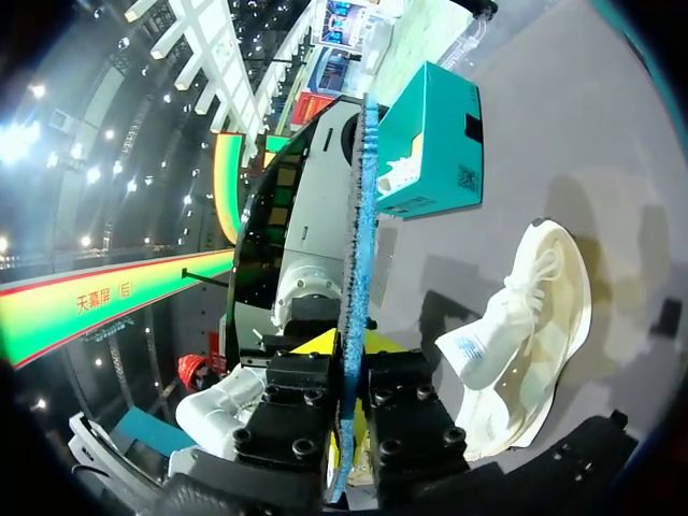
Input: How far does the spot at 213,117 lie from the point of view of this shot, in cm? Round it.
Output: Around 521 centimetres
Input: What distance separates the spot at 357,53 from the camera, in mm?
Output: Around 5182 millimetres
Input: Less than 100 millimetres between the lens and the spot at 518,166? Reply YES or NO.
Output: NO
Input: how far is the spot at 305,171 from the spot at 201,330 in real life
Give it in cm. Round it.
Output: Around 582 centimetres
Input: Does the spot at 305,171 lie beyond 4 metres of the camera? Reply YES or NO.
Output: NO
